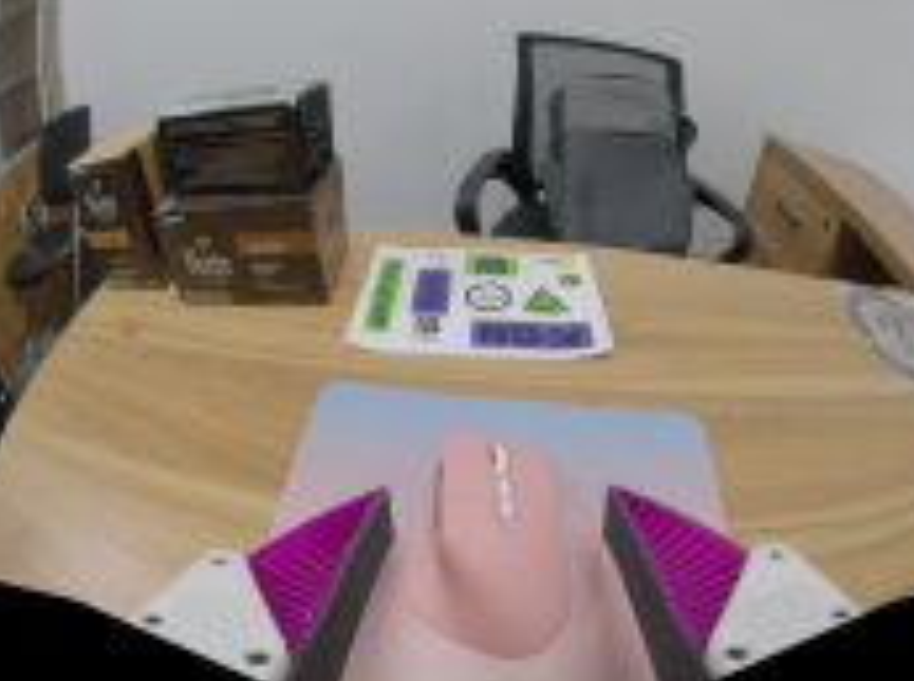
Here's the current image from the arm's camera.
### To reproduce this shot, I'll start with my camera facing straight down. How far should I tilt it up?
46 degrees.

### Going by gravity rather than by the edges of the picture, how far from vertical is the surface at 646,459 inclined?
88 degrees.

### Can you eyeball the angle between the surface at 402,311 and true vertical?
90 degrees.

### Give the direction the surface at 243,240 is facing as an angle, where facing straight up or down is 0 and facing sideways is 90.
89 degrees.

